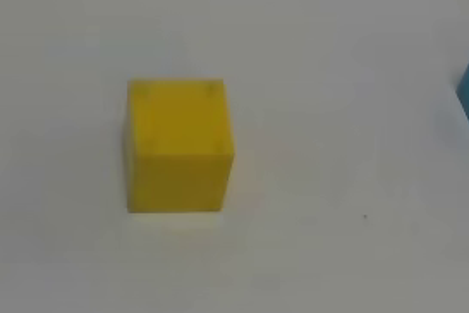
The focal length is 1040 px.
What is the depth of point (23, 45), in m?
0.49
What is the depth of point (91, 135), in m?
0.47
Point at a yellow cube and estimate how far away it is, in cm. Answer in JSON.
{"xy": [179, 143], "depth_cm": 41.2}
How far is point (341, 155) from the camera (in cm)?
46.8
